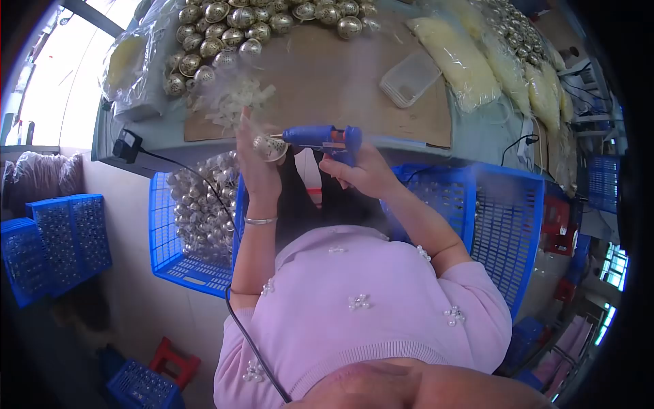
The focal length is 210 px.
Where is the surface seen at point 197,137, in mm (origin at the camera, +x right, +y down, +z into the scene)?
(-245, -139, 380)

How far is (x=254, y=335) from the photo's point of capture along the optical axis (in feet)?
0.70

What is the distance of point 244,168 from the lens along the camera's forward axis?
0.30 m

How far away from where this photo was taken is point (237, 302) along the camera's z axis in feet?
1.04

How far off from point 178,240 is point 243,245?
0.92 m

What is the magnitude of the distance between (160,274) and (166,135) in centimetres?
76.3

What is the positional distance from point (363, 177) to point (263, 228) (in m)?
0.18

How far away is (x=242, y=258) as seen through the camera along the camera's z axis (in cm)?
34.0

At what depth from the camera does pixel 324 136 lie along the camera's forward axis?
0.24m

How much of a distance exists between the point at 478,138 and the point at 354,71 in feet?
1.17

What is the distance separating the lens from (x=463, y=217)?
40.9 centimetres

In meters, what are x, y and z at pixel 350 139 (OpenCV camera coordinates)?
(0.043, -0.075, 0.236)

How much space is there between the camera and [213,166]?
791 mm

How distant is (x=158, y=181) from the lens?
0.76 m

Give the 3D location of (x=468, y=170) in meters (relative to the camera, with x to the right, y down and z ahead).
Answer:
(0.369, -0.077, 0.393)

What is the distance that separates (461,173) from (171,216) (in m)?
1.21

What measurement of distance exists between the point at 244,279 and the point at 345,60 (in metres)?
0.49

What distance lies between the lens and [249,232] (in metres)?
0.34
